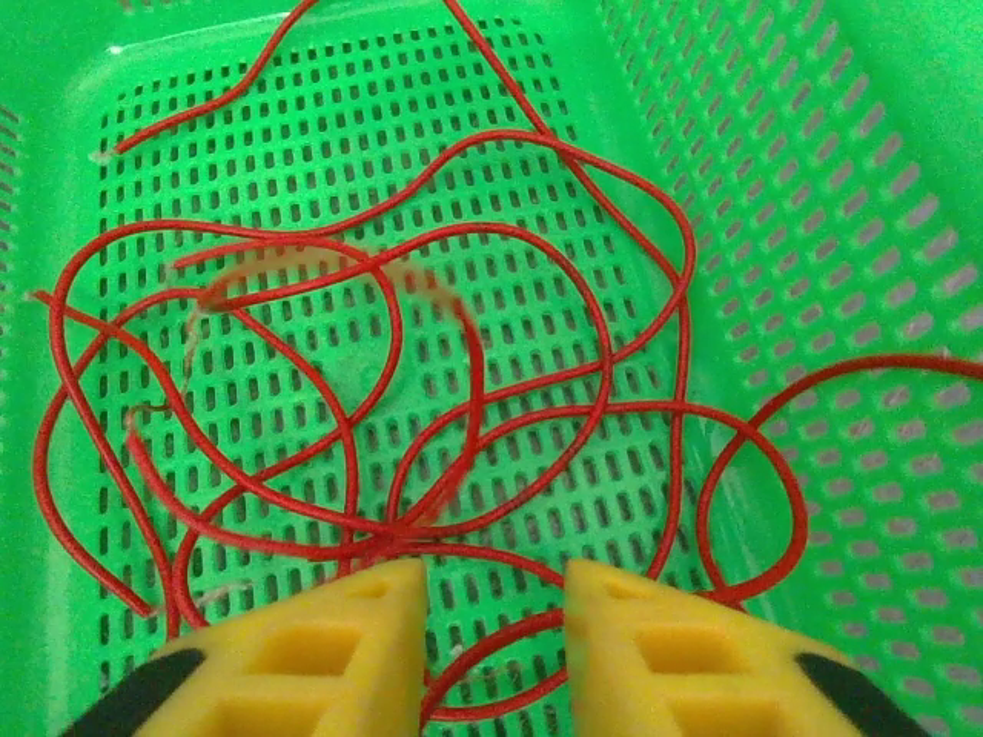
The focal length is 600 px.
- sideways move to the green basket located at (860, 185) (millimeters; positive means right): 74
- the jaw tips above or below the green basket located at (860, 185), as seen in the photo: below
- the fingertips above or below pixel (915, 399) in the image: below
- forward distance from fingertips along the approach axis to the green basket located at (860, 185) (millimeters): 57
